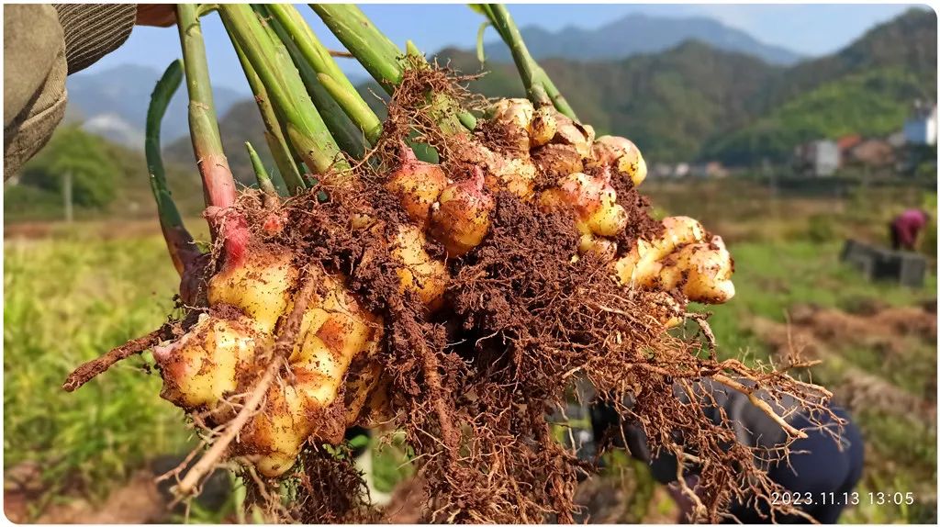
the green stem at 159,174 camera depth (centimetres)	52.4
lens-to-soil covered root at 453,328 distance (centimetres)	48.1
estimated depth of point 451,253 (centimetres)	47.4
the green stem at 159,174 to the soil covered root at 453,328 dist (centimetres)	17.8
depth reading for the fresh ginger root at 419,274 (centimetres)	46.1
